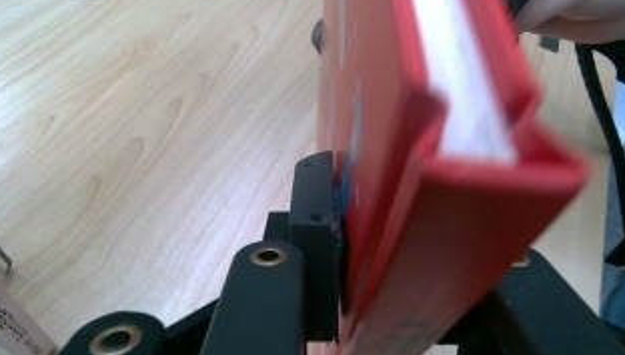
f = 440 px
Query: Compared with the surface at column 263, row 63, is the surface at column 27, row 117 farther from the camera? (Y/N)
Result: N
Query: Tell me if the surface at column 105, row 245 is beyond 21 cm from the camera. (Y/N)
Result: Y
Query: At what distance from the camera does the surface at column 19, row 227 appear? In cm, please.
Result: 27.1
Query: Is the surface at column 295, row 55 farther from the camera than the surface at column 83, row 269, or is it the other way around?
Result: surface at column 295, row 55
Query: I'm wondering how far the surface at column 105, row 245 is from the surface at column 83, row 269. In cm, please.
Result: 1.9
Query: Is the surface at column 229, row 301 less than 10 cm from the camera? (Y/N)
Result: Y
